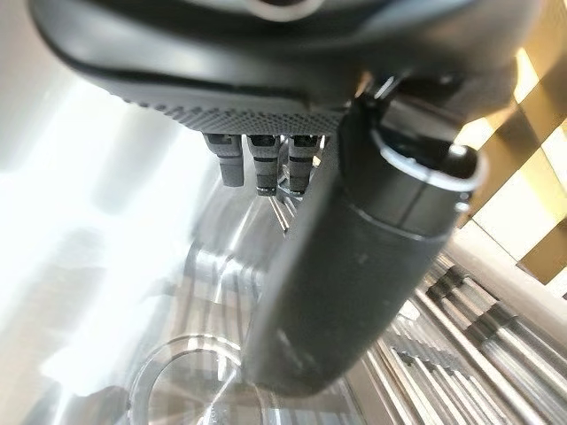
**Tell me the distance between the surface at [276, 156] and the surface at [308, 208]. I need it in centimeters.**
Approx. 8.5 cm

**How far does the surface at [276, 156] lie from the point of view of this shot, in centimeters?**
Approx. 14.1 cm

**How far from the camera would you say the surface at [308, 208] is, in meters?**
Approx. 0.063 m

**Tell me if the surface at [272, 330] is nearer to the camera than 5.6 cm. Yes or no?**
No

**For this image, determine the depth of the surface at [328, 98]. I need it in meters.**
Approx. 0.055 m

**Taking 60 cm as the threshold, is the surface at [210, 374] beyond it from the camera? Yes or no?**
No

